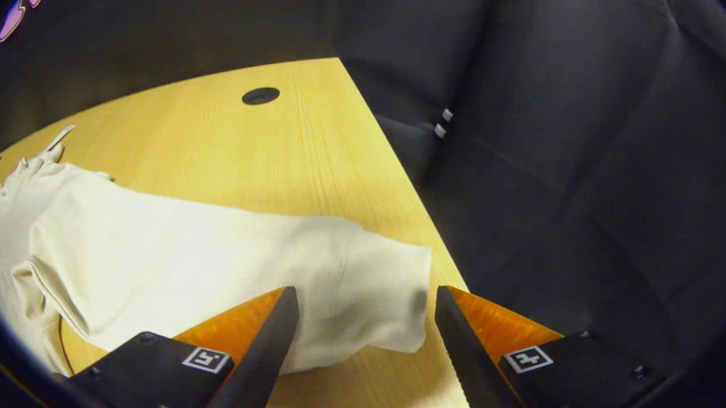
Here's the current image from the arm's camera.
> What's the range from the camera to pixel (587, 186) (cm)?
28.9cm
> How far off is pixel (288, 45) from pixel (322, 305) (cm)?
48.4cm
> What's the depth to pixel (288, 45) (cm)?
41.5cm
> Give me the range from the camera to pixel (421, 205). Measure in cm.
22.5cm
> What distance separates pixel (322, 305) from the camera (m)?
0.163m
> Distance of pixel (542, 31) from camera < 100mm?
no
